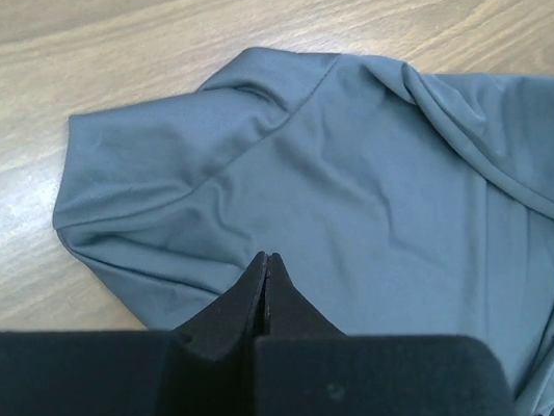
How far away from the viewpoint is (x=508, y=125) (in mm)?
309

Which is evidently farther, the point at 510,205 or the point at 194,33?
the point at 510,205

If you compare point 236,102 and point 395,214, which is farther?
point 395,214

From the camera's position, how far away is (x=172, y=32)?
231 millimetres

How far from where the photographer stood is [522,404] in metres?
0.31

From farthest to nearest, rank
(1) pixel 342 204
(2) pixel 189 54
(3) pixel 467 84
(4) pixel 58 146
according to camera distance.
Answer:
(3) pixel 467 84
(1) pixel 342 204
(2) pixel 189 54
(4) pixel 58 146

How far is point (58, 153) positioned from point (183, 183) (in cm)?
6.6

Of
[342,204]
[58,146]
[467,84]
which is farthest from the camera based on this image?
[467,84]

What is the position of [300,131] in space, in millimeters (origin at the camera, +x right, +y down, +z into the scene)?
(15, -46, 248)

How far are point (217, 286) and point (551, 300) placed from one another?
28.8cm

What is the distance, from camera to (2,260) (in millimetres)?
207

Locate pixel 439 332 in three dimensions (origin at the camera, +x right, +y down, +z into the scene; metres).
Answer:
(0.119, 0.091, 0.295)

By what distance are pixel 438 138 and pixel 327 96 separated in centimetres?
9.5

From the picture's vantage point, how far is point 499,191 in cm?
31.1

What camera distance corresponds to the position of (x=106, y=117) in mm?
213

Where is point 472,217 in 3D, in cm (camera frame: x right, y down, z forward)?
(14.7, 0.7, 30.2)

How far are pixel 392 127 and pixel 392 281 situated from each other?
0.11m

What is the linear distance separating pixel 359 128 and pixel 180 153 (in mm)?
120

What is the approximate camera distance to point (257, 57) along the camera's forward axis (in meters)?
0.23

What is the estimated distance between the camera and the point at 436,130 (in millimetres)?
288

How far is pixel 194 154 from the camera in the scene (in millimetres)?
222

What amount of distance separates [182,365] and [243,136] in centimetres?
19.7
